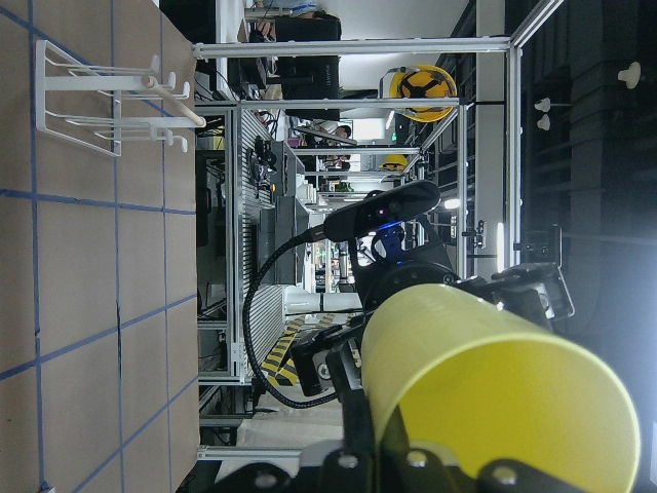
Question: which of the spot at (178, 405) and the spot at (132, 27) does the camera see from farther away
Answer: spot at (178, 405)

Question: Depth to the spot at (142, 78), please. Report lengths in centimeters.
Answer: 67.8

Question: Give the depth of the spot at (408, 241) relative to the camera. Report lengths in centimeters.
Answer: 35.2

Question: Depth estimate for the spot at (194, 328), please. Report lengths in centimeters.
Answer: 138.4

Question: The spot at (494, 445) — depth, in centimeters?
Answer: 18.5

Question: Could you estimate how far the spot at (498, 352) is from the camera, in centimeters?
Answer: 18.4

